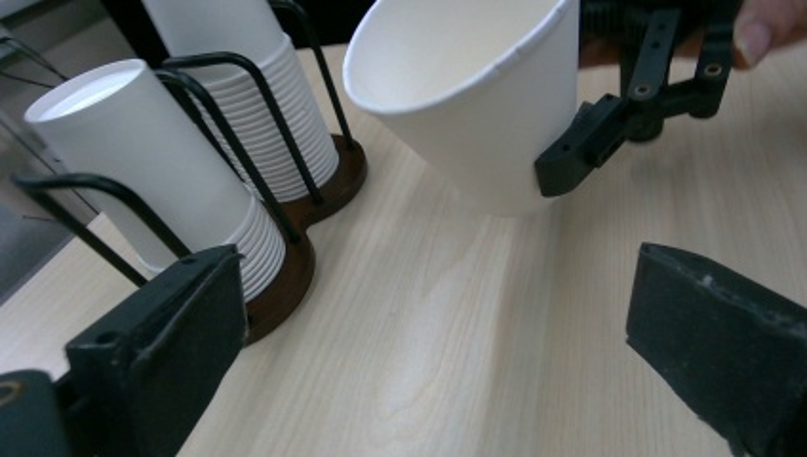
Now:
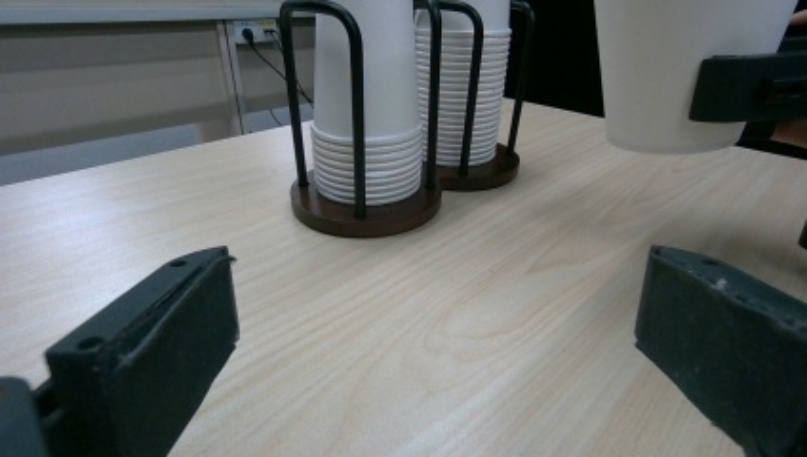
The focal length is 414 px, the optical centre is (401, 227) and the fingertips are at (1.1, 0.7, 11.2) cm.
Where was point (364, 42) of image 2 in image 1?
[139, 192]
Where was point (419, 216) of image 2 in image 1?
[301, 283]
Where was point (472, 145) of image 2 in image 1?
[312, 168]
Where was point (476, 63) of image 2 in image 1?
[270, 97]
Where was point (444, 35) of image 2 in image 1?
[215, 92]
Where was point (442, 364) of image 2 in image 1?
[393, 455]
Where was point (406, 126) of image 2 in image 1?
[239, 214]
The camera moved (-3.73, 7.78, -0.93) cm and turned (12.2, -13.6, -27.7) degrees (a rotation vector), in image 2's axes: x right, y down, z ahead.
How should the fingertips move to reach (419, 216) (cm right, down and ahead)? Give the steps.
Same point in image 1: (301, 283)
Lens distortion: small
Without the rotation = (301, 283) rotated by (-12.2, 13.6, 27.7) degrees = (360, 339)
Disparity in y = 339 - 216 = 123 px
Pixels from centre = 339 - 227 = 112 px
Depth = (focal length * move down - pixels from centre * move ahead) / disparity = (414 * 7.78 - 112 * (-0.93)) / 123 = (3220.92 - (-104.16)) / 123 = 3325.08 / 123 = 27.0 cm
Right of the camera = (x - centre x) * depth / focal length = (419 - 401) * 27.0 / 414 = 1.2 cm
Down from the camera = (y - centre y) * depth / focal length = (216 - 227) * 27.0 / 414 = -0.7 cm
Offset = (right, down, depth) - fingertips = (1.2, -0.7, 27.0) - (1.1, 0.7, 11.2) = (0.1, -1.4, 15.8) cm
If I closed now, would that point be between the fingertips? no
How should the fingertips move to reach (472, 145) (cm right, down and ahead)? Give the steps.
Same point in image 1: (312, 168)
Lens distortion: small
Without the rotation = (312, 168) rotated by (-12.2, 13.6, 27.7) degrees = (424, 243)
Disparity in y = 243 - 145 = 98 px
Pixels from centre = 243 - 227 = 16 px
Depth = (focal length * move down - pixels from centre * move ahead) / disparity = (414 * 7.78 - 16 * (-0.93)) / 98 = (3220.92 - (-14.88)) / 98 = 3235.8 / 98 = 33.0 cm
Right of the camera = (x - centre x) * depth / focal length = (472 - 401) * 33.0 / 414 = 5.7 cm
Down from the camera = (y - centre y) * depth / focal length = (145 - 227) * 33.0 / 414 = -6.5 cm
Offset = (right, down, depth) - fingertips = (5.7, -6.5, 33.0) - (1.1, 0.7, 11.2) = (4.6, -7.2, 21.8) cm
If I closed now, would that point be between the fingertips? no
